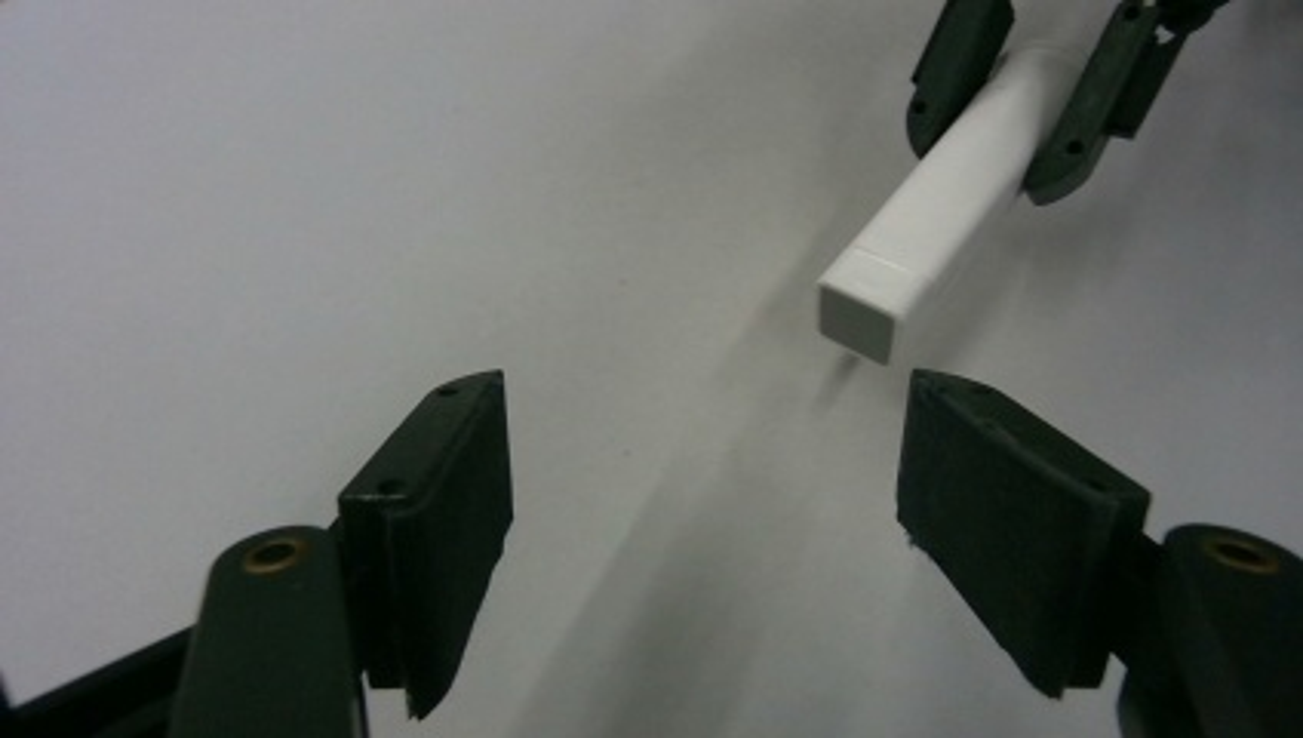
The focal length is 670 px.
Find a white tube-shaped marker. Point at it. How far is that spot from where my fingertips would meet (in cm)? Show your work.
Where the fingertips would meet: pixel (708, 413), depth ≈ 11.4 cm
White tube-shaped marker: pixel (960, 189), depth ≈ 14.2 cm
Forward = object depth - fingertip depth = 14.2 - 11.4 = 2.8 cm
Right of the fingertips ≈ 5.7 cm
Down from the fingertips ≈ -4.6 cm
Distance = sqrt(forward^2 + right^2 + down^2) = sqrt(2.8^2 + 5.7^2 + (-4.6)^2) = 7.8 cm
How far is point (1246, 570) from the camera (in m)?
0.060
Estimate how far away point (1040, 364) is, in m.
0.164
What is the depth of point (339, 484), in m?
0.154
